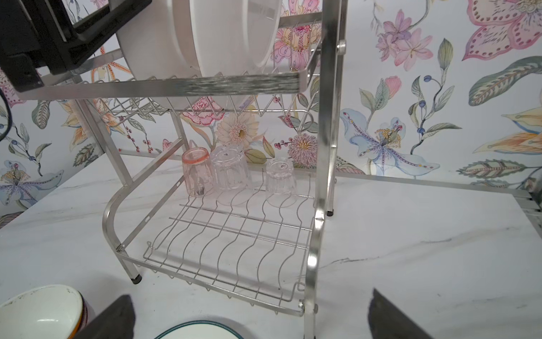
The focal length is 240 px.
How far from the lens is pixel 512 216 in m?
0.47

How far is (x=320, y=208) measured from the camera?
27.9 centimetres

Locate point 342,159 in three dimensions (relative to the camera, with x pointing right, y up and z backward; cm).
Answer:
(17.8, 2.4, -63.2)

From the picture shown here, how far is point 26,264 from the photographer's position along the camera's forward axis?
453 mm

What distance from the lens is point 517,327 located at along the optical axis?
0.33 meters

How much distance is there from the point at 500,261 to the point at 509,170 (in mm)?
228

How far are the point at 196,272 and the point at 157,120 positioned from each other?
19.77 inches

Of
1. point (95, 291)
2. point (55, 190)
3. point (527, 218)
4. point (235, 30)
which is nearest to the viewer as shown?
point (235, 30)

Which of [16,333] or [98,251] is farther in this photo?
[98,251]

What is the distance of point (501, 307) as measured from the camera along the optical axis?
350 mm

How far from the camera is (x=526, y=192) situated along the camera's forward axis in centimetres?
53.3

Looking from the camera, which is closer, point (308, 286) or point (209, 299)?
point (308, 286)

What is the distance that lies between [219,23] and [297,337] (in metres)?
0.36

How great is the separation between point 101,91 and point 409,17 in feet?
1.64

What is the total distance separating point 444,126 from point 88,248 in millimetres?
787

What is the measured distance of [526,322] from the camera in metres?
0.34

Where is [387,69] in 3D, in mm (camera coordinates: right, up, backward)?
(228, 185, -502)

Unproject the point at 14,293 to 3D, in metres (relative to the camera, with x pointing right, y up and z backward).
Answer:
(-0.485, -0.221, -0.404)

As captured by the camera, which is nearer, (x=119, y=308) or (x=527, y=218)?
(x=119, y=308)

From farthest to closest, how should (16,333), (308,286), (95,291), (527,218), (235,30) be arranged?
(527,218) → (95,291) → (16,333) → (308,286) → (235,30)

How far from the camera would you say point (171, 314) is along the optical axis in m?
0.36

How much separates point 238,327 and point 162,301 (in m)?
0.14

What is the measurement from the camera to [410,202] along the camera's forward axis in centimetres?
51.1
